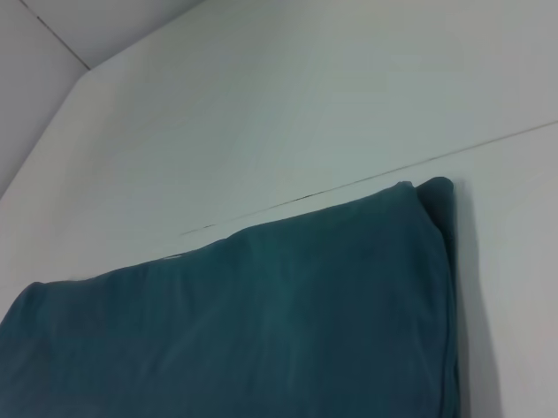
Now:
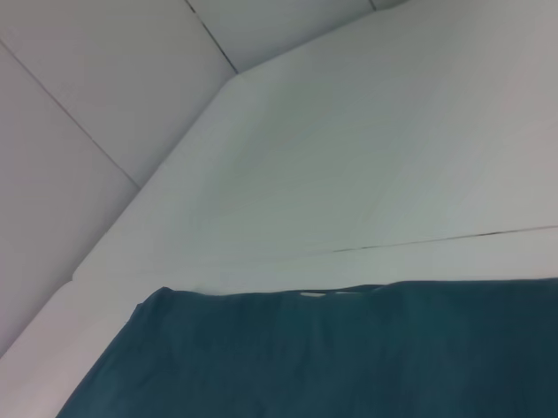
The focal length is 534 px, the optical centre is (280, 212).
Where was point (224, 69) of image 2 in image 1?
[74, 66]
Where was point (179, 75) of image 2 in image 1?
[26, 75]
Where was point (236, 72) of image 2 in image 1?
[87, 68]
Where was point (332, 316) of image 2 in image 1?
[190, 271]
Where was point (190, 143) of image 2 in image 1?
[49, 142]
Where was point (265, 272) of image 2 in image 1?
[130, 248]
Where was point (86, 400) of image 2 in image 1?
out of view
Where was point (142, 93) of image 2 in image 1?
out of view
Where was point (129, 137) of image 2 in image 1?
out of view
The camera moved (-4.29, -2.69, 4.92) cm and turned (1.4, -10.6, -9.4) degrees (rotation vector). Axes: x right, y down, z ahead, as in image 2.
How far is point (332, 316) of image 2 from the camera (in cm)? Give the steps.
Match in image 1: (190, 271)
Lens distortion: small
Without the rotation = (190, 271) rotated by (-1.4, 10.6, 9.4) degrees = (280, 276)
Shift in x = 280 - 332 = -52 px
Pixels from centre = 280 - 280 = 0 px
Depth = (focal length · move right - pixels from centre · move ahead) / shift = (534 · (-4.29) - 0 · 4.92) / (-52) = (-2290.86 - 0) / (-52) = -2290.86 / (-52) = 44.1 cm
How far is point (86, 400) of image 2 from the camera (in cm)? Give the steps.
Match in image 1: out of view, so can't triangulate
Estimated depth ≈ 55.8 cm
